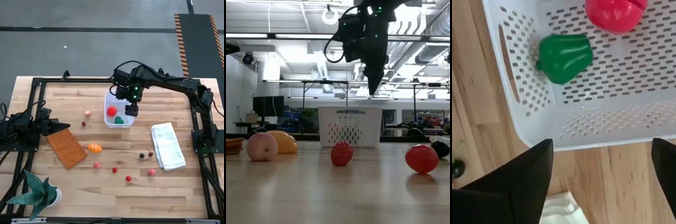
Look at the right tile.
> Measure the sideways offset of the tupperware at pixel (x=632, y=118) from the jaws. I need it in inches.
right 1.4
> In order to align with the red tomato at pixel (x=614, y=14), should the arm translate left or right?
right
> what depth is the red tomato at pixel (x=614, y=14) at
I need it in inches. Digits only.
6.8
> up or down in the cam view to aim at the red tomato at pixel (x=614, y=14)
up
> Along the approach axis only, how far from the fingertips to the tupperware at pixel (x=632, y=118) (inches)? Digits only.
3.5
